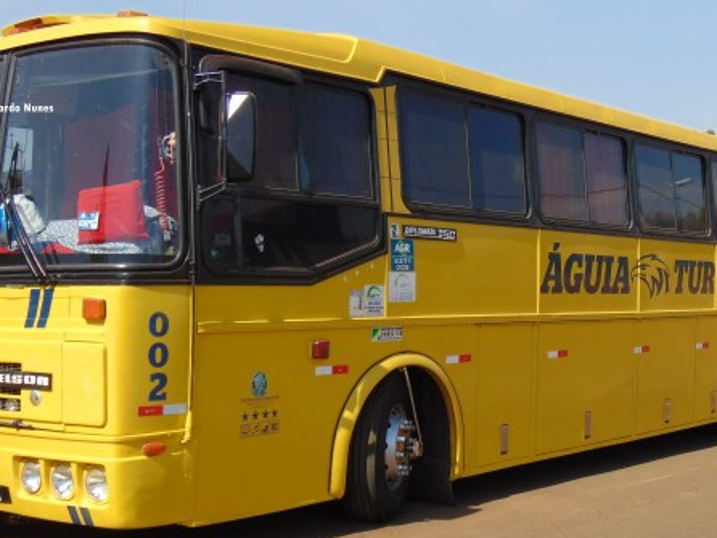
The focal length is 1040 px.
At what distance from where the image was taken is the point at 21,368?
241 inches

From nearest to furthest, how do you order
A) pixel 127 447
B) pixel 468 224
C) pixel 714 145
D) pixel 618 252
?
pixel 127 447, pixel 468 224, pixel 618 252, pixel 714 145

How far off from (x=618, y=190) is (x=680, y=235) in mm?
1361

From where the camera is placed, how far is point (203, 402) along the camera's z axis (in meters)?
6.18

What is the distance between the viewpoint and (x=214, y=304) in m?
6.28

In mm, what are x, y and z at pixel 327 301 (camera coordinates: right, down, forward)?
(-215, 221, 7126)

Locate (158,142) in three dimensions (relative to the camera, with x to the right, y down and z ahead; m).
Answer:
(-1.18, -0.75, 6.13)

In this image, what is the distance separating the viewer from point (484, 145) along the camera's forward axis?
8749mm

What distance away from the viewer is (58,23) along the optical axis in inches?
263

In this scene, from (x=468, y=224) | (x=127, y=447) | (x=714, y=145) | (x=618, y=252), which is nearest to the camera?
(x=127, y=447)

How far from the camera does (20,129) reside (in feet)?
21.2

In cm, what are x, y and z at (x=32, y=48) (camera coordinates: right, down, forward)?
(-203, -137, 651)

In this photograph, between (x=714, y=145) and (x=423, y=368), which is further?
(x=714, y=145)

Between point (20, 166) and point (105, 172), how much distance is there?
0.69m

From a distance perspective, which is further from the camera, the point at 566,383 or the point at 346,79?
the point at 566,383

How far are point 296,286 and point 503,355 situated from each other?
2550 millimetres

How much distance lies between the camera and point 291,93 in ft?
23.0

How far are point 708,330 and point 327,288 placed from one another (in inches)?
253

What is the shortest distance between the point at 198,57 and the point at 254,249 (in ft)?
4.07

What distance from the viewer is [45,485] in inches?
237

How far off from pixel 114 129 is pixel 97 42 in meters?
0.56

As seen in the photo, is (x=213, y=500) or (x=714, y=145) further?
(x=714, y=145)

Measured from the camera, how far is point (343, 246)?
7291 millimetres
